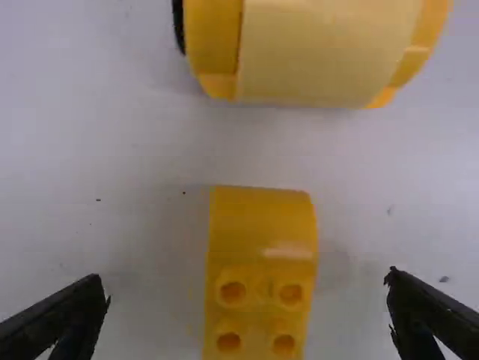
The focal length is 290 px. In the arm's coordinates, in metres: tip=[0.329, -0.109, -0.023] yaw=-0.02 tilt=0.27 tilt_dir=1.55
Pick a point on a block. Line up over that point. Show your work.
Block: pixel (261, 262)
Spot straight below the gripper: (247, 289)
Error right in the picture ~ 0.004 m
Error up in the picture ~ 0.016 m
Picture right, in the arm's axes = (cos(yaw), sin(yaw)) = (cos(-0.02), sin(-0.02)) = (1.000, -0.020)
Picture up, in the arm's axes = (-sin(yaw), cos(yaw)) = (0.020, 1.000)
Move = error right * picture right + error up * picture up = 0.004 * (1.000, -0.020) + 0.016 * (0.020, 1.000) = (0.004, 0.016) m
New position = tip + move = (0.329, -0.109) + (0.004, 0.016) = (0.333, -0.093) m
Length of the move = sqrt(0.004**2 + 0.016**2) = 0.016 m
Lined up before moving (within 0.02 m)? 0.016 < 0.02, so yes
